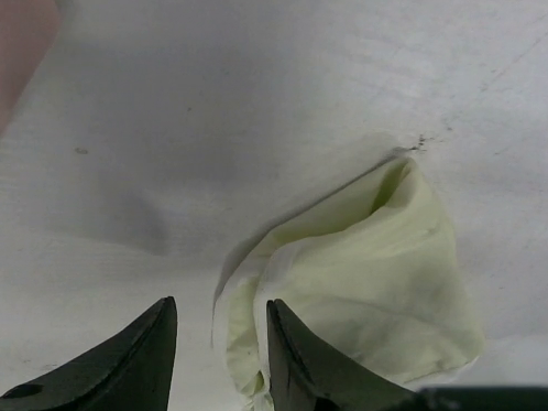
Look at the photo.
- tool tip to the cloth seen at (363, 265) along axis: 3.1 cm.
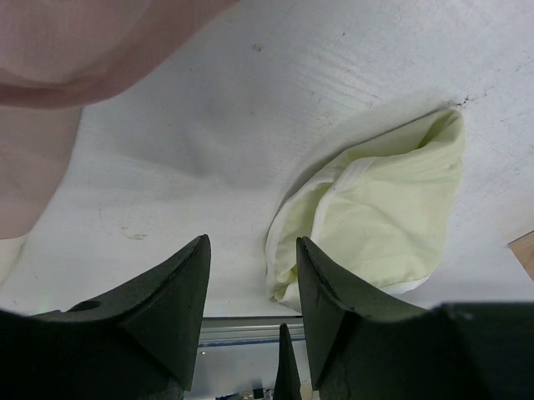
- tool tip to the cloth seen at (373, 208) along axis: 4.3 cm.
